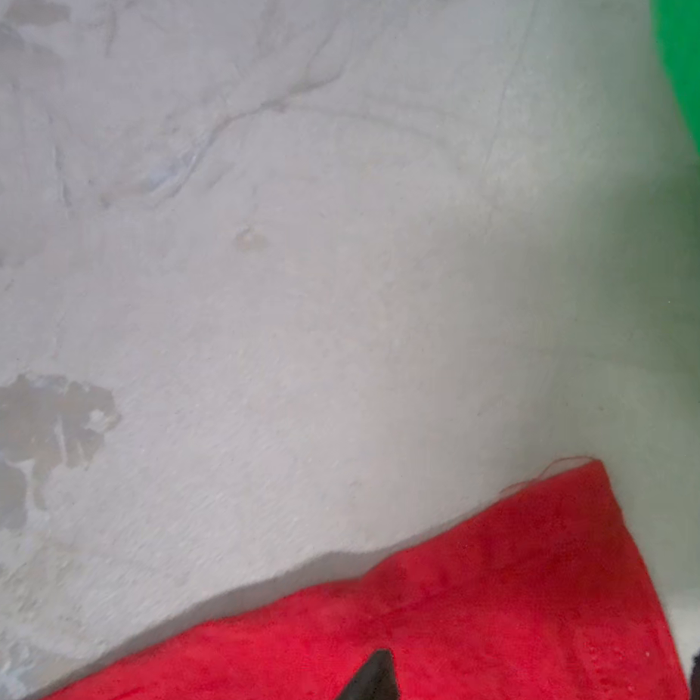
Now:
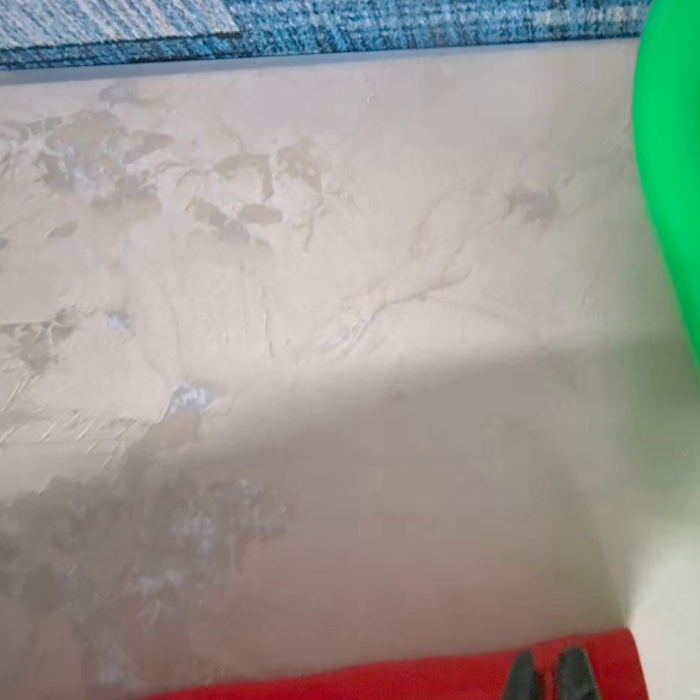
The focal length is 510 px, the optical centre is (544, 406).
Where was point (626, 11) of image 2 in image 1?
out of view
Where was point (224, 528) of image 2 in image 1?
[13, 449]
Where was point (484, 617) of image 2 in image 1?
[400, 529]
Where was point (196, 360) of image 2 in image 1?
out of view
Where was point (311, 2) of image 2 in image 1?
out of view
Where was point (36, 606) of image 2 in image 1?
out of view
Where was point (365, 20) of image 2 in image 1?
out of view
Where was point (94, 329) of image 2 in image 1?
out of view
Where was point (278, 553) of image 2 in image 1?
[96, 475]
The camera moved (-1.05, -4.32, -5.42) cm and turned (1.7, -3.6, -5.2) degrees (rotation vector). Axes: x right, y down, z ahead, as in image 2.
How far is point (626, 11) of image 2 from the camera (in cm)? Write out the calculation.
Match in image 1: out of view, so can't triangulate
Depth by eye: about 23.5 cm
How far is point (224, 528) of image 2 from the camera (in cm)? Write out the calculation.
Match in image 1: (13, 449)
Lens distortion: small, but non-square pixels can throw off triangulation
Depth by eye: about 20.4 cm
